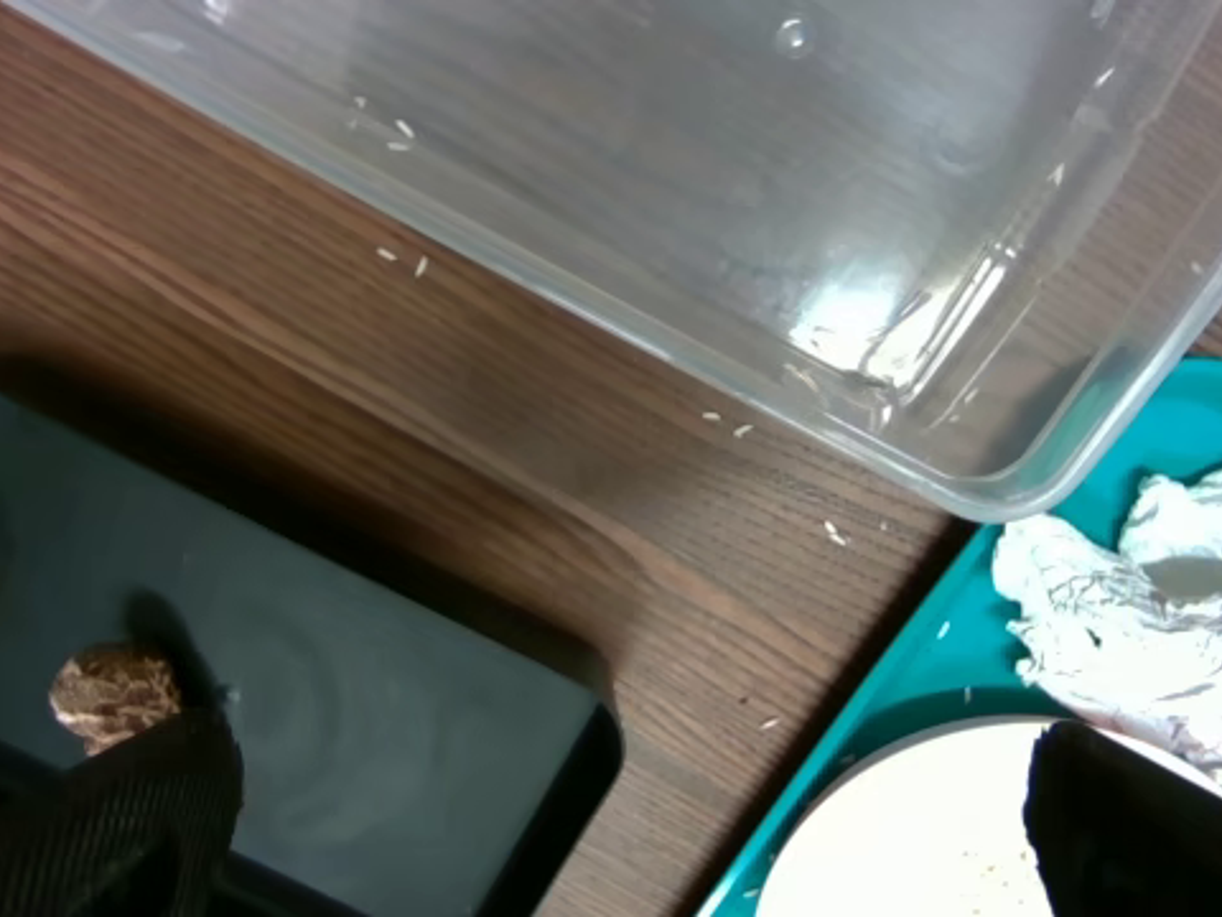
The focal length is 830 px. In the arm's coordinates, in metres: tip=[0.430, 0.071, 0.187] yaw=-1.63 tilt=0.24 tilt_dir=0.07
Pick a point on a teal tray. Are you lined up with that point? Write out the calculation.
Teal tray: pixel (1220, 416)
Spot straight below the gripper: (650, 440)
Offset right in the picture ≈ 0.184 m
Offset up in the picture ≈ 0.013 m
Picture right, in the arm's axes = (cos(yaw), sin(yaw)) = (cos(-1.63), sin(-1.63)) = (-0.059, -0.998)
Picture up, in the arm's axes = (-sin(yaw), cos(yaw)) = (0.998, -0.059)
Move = offset right · picture right + offset up · picture up = 0.184 · (-0.059, -0.998) + 0.013 · (0.998, -0.059) = (0.002, -0.184) m
Target = tip + move = (0.430, 0.071) + (0.002, -0.184) = (0.432, -0.113) m
Distance to move = √(0.002² + (-0.184)²) = 0.184 m
Lined up (within 0.02 m)? 0.184 ≥ 0.02, so no
